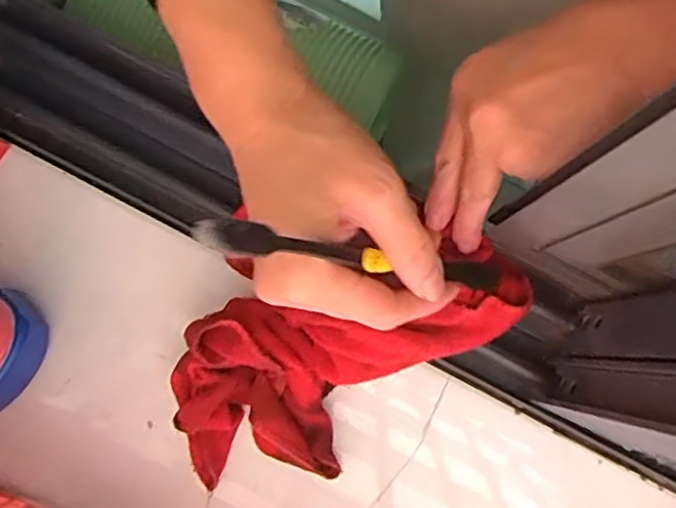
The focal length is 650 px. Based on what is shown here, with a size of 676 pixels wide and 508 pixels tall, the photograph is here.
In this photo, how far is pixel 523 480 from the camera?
43.35 inches

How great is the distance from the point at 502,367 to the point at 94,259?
26.8 centimetres

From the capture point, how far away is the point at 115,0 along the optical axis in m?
0.480

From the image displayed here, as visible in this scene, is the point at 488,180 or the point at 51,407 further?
the point at 51,407

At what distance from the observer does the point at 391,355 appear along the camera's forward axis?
359 mm

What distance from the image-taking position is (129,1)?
48.8 centimetres

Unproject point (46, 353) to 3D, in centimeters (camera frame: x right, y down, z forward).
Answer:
(-17.9, 6.1, 39.8)

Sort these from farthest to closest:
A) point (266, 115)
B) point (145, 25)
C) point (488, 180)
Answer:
point (145, 25) > point (488, 180) > point (266, 115)

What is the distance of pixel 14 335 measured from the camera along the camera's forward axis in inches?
14.21

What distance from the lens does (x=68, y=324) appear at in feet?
1.337

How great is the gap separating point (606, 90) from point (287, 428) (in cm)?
24.2

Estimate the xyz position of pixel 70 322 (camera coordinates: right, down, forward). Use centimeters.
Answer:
(-16.8, 4.3, 40.9)

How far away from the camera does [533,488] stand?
1.106m

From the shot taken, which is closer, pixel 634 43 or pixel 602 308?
pixel 634 43

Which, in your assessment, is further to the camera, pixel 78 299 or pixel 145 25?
pixel 145 25

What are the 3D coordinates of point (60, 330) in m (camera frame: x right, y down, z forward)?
(-0.173, 0.048, 0.405)

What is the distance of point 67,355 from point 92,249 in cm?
6.9

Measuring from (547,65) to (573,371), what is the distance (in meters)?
0.168

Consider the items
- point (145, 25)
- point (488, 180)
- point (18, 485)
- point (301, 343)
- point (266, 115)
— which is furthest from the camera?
point (145, 25)

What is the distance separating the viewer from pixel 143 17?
1.643ft

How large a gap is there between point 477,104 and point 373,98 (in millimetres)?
184

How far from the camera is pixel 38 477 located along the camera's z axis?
15.50 inches

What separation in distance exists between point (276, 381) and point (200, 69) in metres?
0.177
